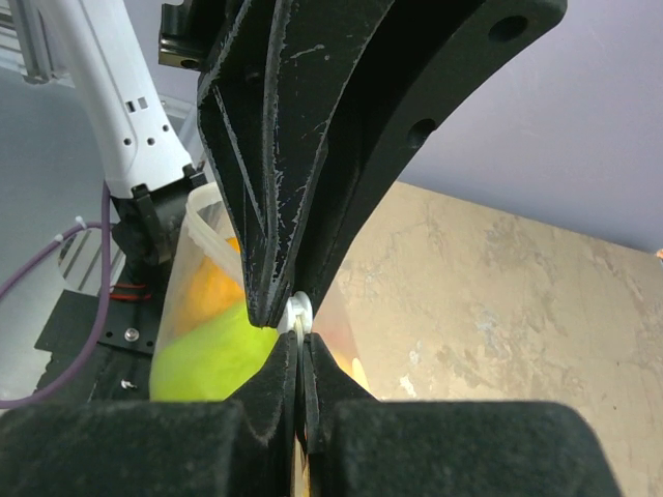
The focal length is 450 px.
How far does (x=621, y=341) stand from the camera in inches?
25.20

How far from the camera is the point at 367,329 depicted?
0.532 meters

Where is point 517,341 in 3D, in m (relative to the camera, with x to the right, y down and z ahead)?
(0.238, 0.119, 0.587)

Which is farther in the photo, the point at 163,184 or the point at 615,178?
the point at 615,178

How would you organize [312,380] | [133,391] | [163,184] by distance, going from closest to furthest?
1. [312,380]
2. [163,184]
3. [133,391]

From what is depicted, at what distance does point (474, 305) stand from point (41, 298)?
20.04 inches

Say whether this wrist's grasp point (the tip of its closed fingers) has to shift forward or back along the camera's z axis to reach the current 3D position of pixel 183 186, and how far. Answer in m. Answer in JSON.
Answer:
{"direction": "forward", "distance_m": 0.237}

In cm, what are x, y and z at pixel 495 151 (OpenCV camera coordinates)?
(24.6, -14.5, 69.0)

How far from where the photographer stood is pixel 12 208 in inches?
18.93

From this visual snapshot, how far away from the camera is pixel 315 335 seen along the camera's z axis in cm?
12.7

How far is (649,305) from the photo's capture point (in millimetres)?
701

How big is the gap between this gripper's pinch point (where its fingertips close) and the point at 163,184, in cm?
27.2

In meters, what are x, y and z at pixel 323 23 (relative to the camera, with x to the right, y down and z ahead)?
(-0.002, -0.044, 0.088)

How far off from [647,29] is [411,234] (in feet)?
1.185

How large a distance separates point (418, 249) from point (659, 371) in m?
0.366

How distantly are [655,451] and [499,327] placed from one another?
223 mm

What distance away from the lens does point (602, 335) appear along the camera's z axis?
2.089ft

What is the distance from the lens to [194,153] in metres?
0.594

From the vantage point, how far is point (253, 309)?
0.496 feet

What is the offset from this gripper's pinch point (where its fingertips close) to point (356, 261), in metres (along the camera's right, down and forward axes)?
(0.042, -0.011, 0.440)

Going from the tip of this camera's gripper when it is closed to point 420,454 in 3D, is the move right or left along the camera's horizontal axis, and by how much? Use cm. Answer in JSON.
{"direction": "right", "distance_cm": 1.6}

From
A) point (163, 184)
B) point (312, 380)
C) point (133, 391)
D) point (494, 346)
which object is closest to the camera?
point (312, 380)

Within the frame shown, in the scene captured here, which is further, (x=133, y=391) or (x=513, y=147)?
(x=513, y=147)

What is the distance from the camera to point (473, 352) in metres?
0.557

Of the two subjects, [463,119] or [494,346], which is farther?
[463,119]

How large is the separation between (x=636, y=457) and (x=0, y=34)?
101.0 cm

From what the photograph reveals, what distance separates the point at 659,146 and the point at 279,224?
73.0 centimetres
